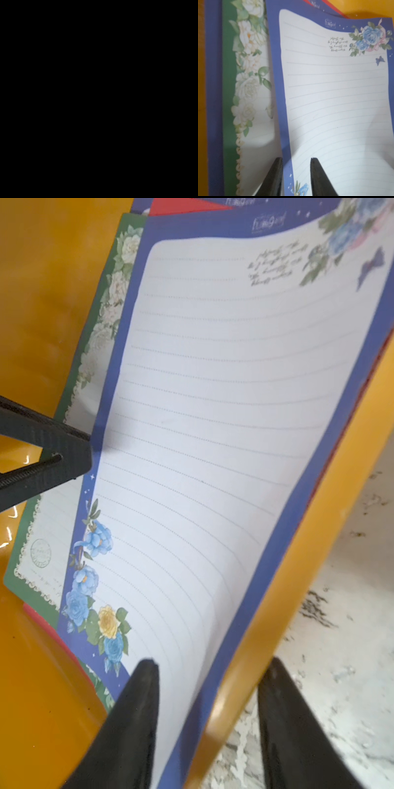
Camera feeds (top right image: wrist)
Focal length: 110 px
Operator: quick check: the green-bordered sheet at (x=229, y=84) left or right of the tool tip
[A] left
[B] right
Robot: A
